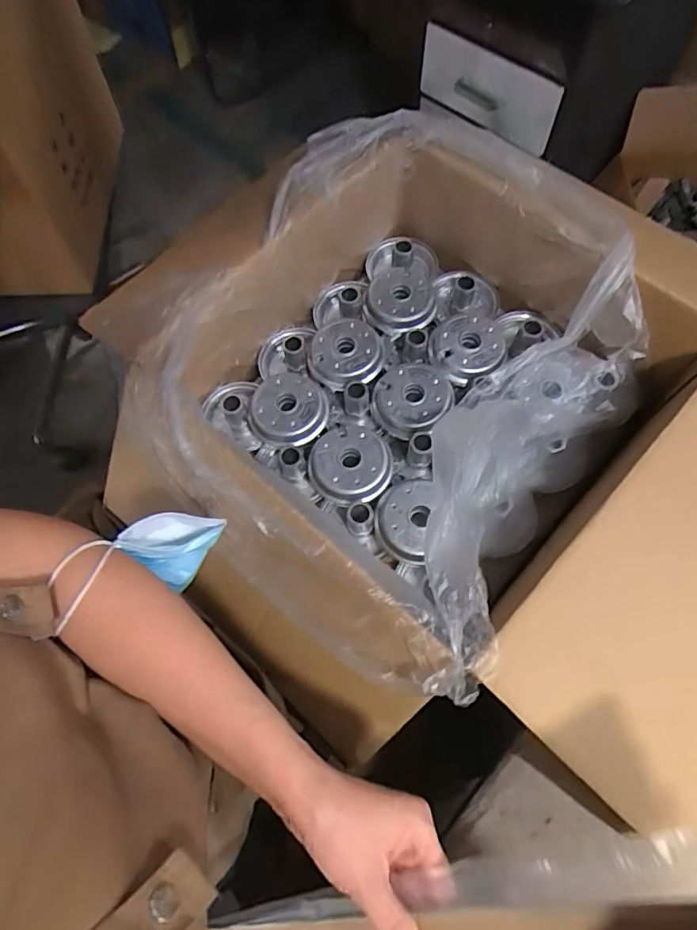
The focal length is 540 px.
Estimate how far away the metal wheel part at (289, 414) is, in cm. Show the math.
Edges: (248, 409), (329, 409)
True size ≈ 9.1 cm
Apparent size = 329 − 248 = 81 px
Distance = focal length × true size ÷ apparent size = 540 × 9.1 ÷ 81 = 60.7 cm
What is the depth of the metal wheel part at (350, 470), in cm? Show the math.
Edges: (307, 464), (393, 464)
True size ≈ 9.2 cm
Apparent size = 393 − 307 = 86 px
Distance = focal length × true size ÷ apparent size = 540 × 9.2 ÷ 86 = 57.8 cm
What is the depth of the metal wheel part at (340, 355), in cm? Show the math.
Edges: (307, 354), (383, 354)
True size ≈ 8.8 cm
Apparent size = 383 − 307 = 76 px
Distance = focal length × true size ÷ apparent size = 540 × 8.8 ÷ 76 = 62.5 cm
